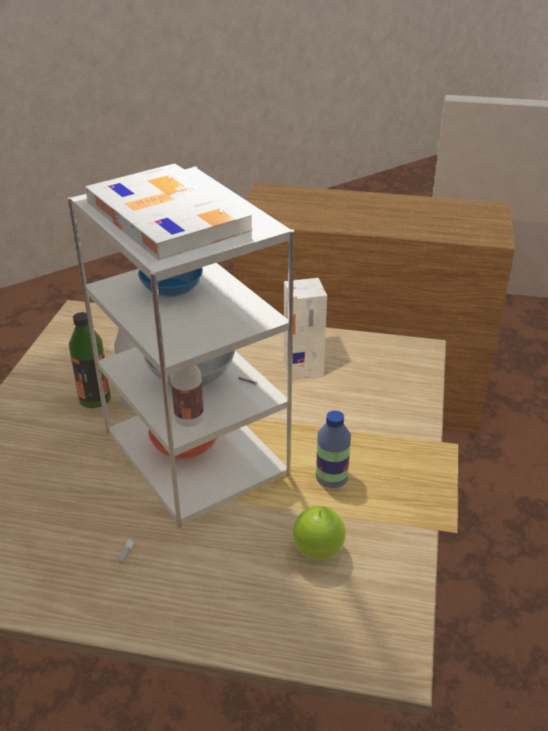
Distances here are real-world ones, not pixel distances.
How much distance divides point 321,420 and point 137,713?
38.60 inches

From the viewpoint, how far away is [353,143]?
14.844 ft

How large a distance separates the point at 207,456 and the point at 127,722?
0.923 m

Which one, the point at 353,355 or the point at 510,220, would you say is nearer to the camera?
the point at 353,355

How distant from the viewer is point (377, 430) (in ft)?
4.917

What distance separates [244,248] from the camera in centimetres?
109.1

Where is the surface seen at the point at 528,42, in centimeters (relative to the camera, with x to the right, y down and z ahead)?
(161.0, -204.4, 499.8)

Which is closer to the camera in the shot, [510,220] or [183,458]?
[183,458]

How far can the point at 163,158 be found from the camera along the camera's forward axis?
3.832 meters

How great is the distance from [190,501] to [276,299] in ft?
4.615

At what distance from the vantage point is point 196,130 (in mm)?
3869

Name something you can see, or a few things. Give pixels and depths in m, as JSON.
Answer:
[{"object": "box", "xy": [307, 328], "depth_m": 1.560}]

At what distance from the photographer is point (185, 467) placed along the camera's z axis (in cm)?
139.8

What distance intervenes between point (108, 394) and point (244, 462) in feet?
1.106

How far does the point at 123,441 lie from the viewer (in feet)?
4.768

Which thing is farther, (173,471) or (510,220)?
(510,220)

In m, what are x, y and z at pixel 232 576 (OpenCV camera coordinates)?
(-0.063, 0.326, 1.221)

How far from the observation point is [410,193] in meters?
4.506
